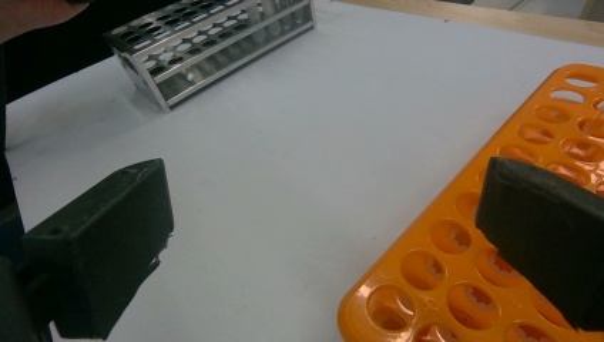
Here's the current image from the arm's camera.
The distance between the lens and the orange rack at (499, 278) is 12.9 centimeters.
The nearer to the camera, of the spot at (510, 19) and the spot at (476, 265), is the spot at (476, 265).
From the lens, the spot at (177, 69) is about 34.0 centimeters away.
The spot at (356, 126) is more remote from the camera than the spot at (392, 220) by 7.3 centimeters.
